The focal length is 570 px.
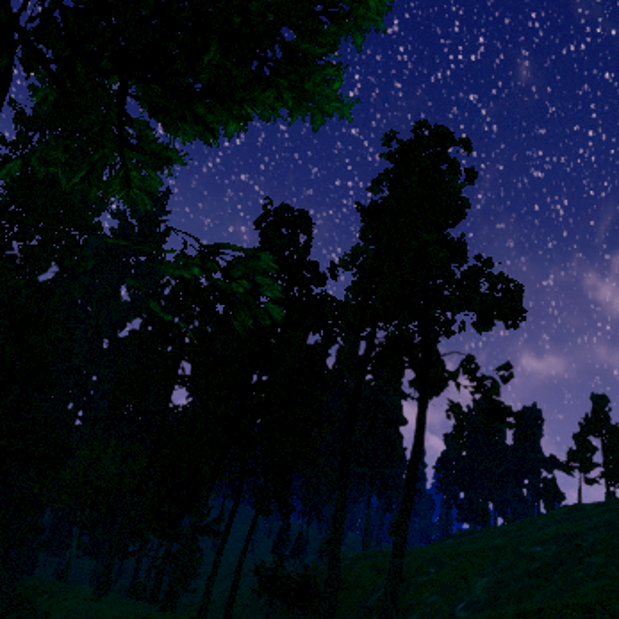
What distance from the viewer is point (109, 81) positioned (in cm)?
263

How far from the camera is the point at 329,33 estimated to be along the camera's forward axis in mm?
2374

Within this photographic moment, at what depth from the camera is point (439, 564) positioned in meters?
47.5

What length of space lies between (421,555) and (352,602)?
12.2 metres

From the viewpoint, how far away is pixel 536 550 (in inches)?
1803

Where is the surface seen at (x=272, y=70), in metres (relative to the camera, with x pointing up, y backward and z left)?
(0.91, -2.05, 0.14)

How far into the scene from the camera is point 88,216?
191ft

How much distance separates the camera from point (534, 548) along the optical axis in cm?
4622

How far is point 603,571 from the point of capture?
3817 centimetres

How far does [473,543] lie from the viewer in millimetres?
61406

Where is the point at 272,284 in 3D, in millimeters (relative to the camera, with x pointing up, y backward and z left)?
(185, -3538, 222)

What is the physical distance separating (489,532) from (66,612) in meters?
42.2

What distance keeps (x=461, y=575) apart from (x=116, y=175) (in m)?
48.7

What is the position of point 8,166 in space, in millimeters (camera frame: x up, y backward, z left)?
(521, -2024, 1060)

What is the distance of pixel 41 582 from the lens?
52.9 meters

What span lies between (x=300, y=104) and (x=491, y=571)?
156 ft
